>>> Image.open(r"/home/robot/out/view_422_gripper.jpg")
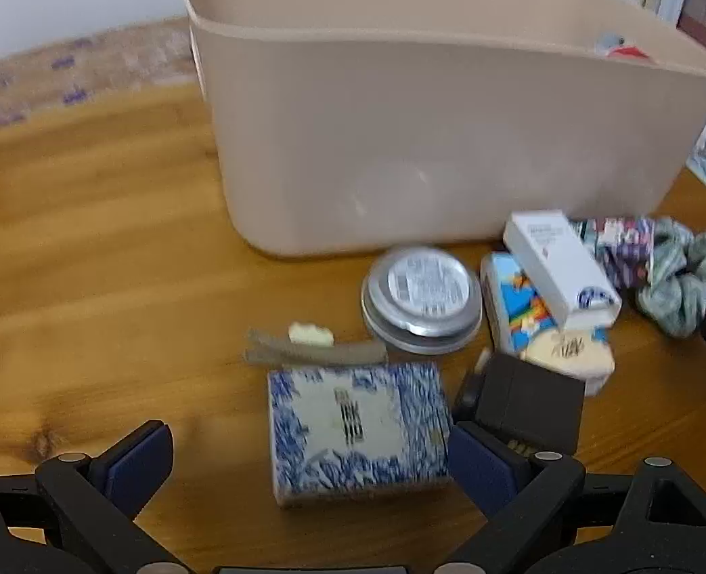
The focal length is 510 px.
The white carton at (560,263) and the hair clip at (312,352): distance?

About 11.1 cm

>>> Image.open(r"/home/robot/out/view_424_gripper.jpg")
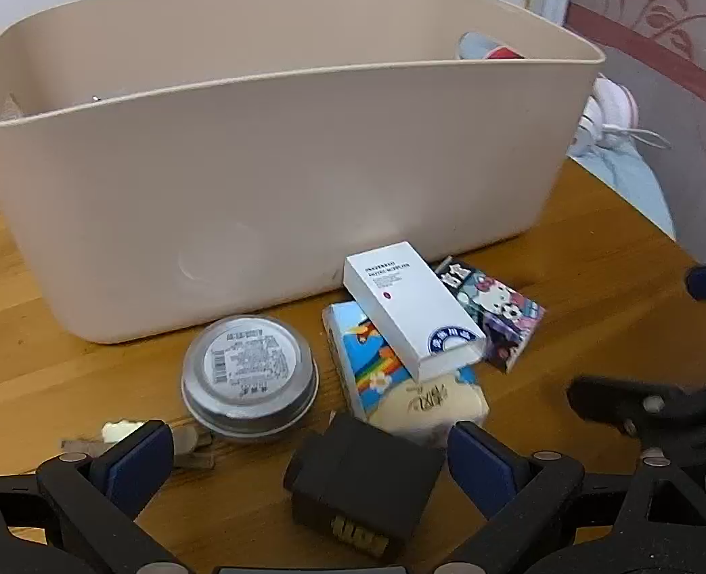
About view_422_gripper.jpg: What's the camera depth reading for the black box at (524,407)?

About 16.5 cm

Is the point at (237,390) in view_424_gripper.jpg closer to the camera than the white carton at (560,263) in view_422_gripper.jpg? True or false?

True

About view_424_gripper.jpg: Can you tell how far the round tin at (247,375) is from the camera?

About 18.1 cm

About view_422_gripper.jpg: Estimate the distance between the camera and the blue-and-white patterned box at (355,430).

About 16.3 cm

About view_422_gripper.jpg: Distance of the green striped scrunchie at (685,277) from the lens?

About 22.7 cm

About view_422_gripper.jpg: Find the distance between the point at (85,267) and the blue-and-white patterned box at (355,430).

About 16.5 cm

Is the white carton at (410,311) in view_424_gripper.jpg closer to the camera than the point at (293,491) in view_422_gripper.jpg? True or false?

False

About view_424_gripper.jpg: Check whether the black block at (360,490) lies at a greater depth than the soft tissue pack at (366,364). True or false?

False

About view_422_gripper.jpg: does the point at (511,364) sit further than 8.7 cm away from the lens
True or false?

True

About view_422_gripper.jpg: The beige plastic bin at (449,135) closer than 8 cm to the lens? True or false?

False

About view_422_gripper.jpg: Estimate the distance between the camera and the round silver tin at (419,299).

About 20.8 cm

